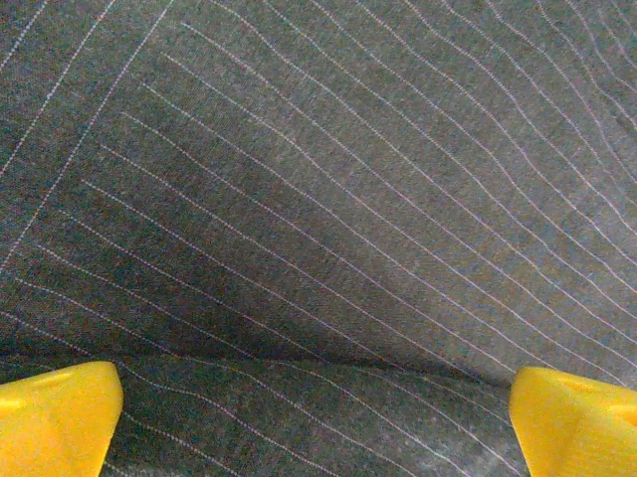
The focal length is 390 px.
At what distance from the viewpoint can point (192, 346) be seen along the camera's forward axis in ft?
0.429

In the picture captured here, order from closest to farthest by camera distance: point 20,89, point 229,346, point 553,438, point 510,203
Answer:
point 553,438
point 20,89
point 229,346
point 510,203

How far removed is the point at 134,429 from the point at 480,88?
0.171m

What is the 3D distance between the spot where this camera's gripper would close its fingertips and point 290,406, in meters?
0.033

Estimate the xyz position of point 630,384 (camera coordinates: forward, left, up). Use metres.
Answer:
(0.215, -0.177, -0.079)

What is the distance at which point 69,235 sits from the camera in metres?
0.115

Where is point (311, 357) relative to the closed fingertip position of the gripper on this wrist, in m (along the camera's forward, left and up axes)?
(0.053, 0.001, -0.009)

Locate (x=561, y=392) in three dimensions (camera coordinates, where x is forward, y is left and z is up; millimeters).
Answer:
(76, -49, -30)

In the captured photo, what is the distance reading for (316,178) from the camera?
139 millimetres

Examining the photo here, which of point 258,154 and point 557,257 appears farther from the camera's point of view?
point 557,257

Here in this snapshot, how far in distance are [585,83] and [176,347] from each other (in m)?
0.209

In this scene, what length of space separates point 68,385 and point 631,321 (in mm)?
258

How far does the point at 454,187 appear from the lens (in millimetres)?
159

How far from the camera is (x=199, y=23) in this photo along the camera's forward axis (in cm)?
12.2

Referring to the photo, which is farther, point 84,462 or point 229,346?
point 229,346

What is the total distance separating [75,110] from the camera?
113 mm

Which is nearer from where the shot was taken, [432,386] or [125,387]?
[125,387]

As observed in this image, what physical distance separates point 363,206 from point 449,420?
0.267 feet

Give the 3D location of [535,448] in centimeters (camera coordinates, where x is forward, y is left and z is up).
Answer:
(8.4, -4.9, -4.5)

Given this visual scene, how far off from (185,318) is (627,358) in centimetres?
23.3

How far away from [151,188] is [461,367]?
14.6 cm

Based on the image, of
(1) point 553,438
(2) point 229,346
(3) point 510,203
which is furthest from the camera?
(3) point 510,203

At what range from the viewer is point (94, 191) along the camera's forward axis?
11.7cm

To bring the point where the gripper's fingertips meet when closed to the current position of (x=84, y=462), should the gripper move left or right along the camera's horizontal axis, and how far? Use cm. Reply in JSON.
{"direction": "left", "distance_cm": 4.8}

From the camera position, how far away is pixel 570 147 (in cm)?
17.8

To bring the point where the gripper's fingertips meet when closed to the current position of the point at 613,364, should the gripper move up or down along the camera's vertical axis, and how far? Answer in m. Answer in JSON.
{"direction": "down", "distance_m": 0.032}

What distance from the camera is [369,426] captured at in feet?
0.409
